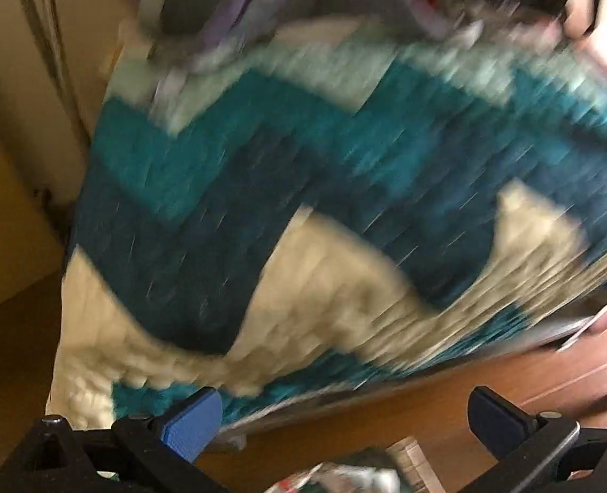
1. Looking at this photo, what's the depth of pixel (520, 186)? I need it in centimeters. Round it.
25 centimeters
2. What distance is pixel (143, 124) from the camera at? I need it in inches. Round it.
12 inches
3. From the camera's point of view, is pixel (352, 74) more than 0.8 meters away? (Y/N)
N
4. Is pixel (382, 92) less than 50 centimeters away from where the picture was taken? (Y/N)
Y
